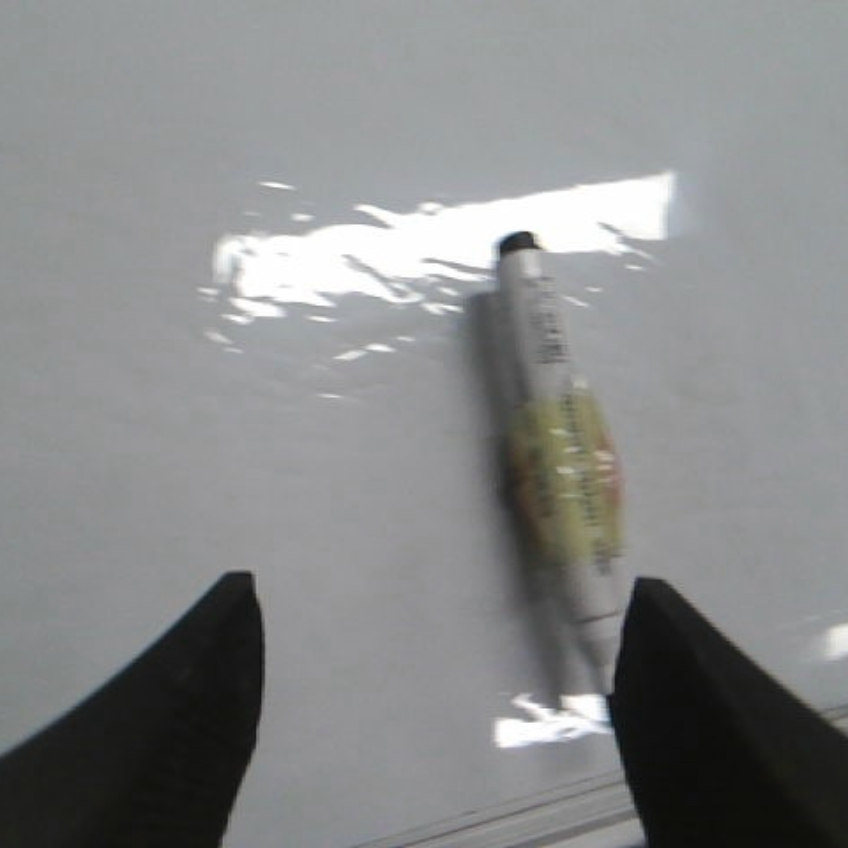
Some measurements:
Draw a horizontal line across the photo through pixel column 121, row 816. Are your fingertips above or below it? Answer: above
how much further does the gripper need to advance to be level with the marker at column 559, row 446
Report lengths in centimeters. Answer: 11.5 cm
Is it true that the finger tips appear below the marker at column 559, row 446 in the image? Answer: yes
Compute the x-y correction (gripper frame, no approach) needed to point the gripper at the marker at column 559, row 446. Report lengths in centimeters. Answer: 3.3 cm to the right, then 2.4 cm down
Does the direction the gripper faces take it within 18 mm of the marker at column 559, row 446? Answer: no
